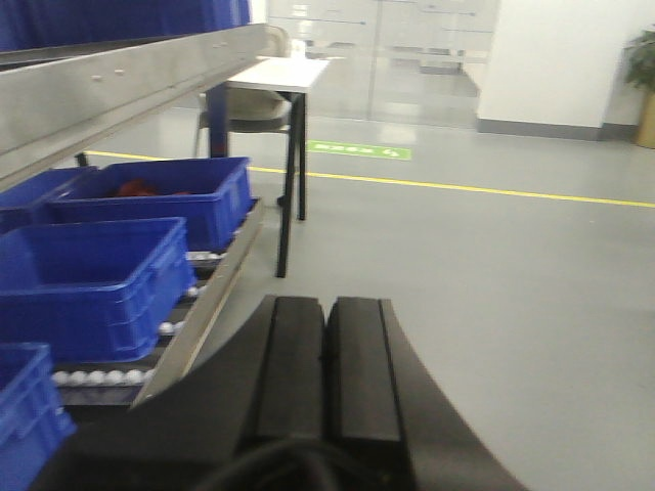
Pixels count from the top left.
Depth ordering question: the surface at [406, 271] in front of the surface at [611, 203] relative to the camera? yes
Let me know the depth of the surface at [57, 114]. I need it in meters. 0.53 m
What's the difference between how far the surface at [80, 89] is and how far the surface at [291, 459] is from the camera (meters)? 0.49 m
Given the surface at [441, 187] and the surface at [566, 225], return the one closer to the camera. the surface at [566, 225]
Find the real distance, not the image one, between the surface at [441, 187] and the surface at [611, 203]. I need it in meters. 0.98 m
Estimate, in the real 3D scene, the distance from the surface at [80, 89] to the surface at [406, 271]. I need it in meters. 1.69 m
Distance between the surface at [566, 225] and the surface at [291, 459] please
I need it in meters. 2.87 m
